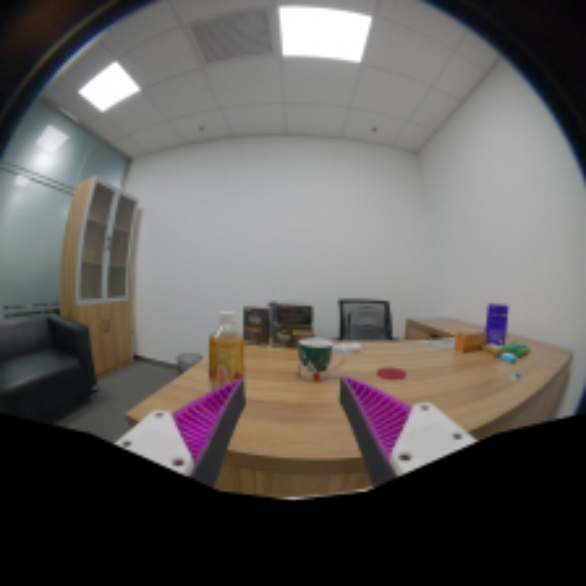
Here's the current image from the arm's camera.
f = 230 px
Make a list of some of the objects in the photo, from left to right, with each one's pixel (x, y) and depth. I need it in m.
1. gray trash can: [187, 359]; 1.802 m
2. yellow drink bottle: [226, 344]; 0.383 m
3. dark brown box: [255, 317]; 0.862 m
4. dark brown box: [281, 312]; 0.848 m
5. dark brown box: [283, 336]; 0.846 m
6. green mug: [315, 354]; 0.543 m
7. black office chair: [359, 317]; 1.652 m
8. wooden cabinet: [414, 328]; 1.564 m
9. orange box: [464, 341]; 0.701 m

